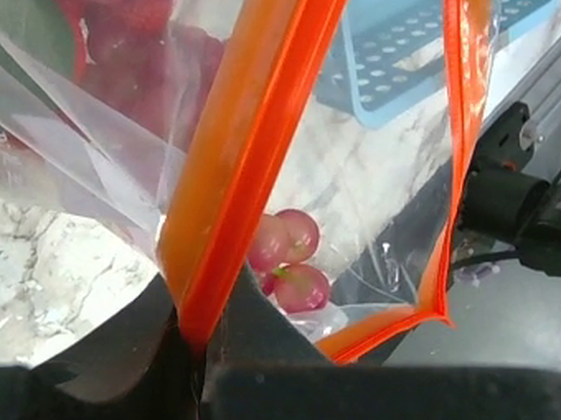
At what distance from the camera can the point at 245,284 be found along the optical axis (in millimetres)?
111

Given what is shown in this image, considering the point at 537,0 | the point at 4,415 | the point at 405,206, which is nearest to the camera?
the point at 4,415

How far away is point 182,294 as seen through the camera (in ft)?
0.32

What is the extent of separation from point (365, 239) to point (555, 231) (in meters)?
0.14

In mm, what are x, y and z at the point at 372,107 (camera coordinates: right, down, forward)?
(48, -54, 344)

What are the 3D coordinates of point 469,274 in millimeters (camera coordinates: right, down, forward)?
(182, 62, 644)

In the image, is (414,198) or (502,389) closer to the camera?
(502,389)

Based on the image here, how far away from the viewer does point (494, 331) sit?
72.7 centimetres

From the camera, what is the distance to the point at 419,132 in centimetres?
52.3

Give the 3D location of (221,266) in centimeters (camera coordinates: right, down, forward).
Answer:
(-0.9, 0.8, 9.4)

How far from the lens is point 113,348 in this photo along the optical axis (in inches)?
3.31

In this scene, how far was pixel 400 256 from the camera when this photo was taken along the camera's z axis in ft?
1.78

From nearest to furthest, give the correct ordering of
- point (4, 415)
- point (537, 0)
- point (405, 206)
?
point (4, 415) → point (537, 0) → point (405, 206)

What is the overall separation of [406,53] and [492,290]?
37.4cm

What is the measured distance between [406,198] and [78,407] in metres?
0.51

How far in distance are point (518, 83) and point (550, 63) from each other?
0.187 ft

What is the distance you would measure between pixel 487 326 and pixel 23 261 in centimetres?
53.0

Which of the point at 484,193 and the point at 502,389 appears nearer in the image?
the point at 502,389

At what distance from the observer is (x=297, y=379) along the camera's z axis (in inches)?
1.35

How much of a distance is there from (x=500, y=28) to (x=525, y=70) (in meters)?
0.22

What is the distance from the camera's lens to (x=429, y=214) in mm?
561

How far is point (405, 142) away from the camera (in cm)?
51.5
